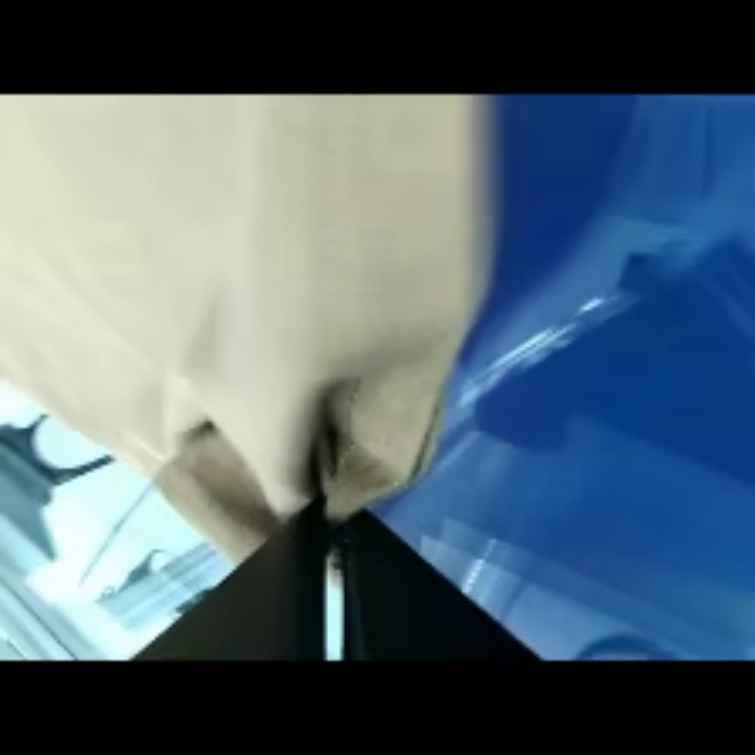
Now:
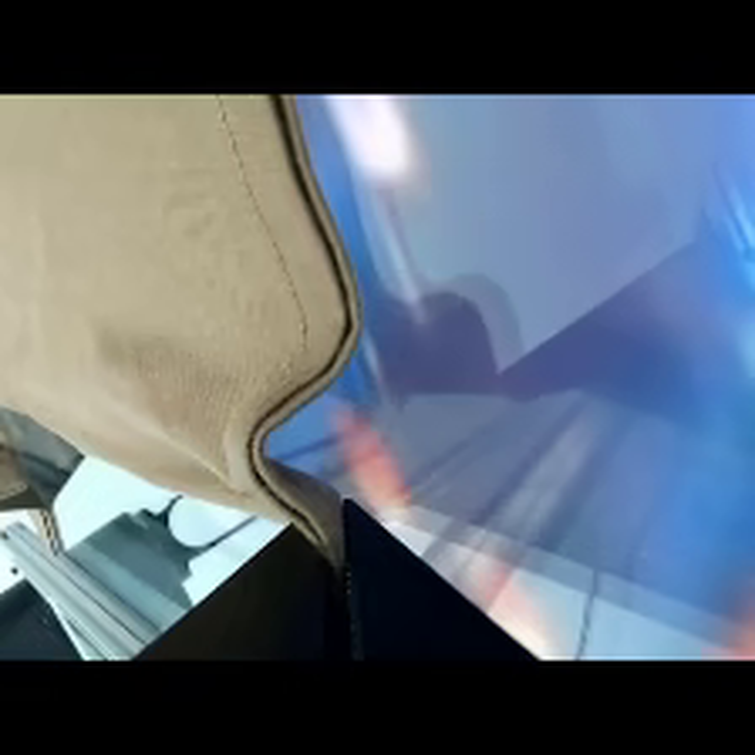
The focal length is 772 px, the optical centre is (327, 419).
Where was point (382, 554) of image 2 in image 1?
on the gripper
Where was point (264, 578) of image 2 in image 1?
on the gripper
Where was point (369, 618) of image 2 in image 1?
on the gripper
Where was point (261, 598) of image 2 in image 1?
on the gripper
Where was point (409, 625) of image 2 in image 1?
on the gripper
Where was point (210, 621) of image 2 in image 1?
on the gripper
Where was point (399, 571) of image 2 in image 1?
on the gripper
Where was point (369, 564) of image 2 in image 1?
on the gripper
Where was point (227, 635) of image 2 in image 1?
on the gripper
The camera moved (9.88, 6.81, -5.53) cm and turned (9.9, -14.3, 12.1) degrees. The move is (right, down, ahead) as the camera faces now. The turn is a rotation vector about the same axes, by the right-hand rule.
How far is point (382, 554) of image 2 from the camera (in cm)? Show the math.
In image 1: it moves with the camera, so can't triangulate
Depth by eye ~ 16.1 cm
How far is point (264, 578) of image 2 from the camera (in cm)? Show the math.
In image 1: it moves with the camera, so can't triangulate
Depth by eye ~ 14.8 cm
